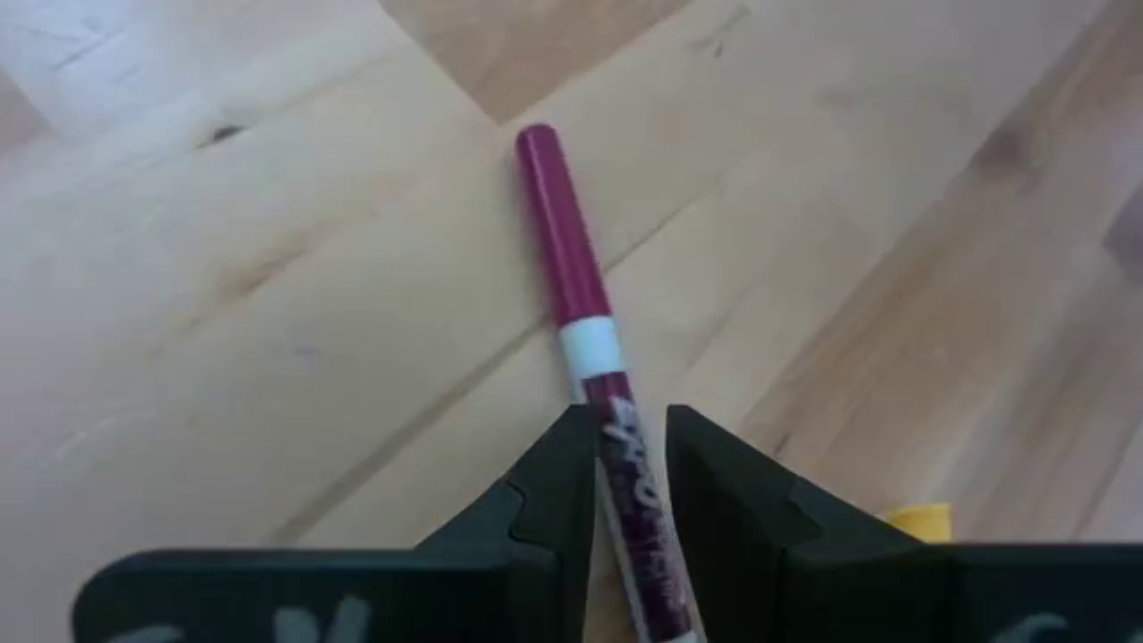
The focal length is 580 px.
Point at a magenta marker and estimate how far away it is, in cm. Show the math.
Position in the image: (640, 533)
Opposite edges: (577, 392), (627, 379)
Apparent size = sqrt((627 - 577)^2 + (392 - 379)^2) = 52 px
Actual size ≈ 1.0 cm
Distance from the camera = focal length * actual size / apparent size = 580 * 1.0 / 52 = 11.2 cm
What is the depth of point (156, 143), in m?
0.119
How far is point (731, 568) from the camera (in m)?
0.072
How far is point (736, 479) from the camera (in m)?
0.074
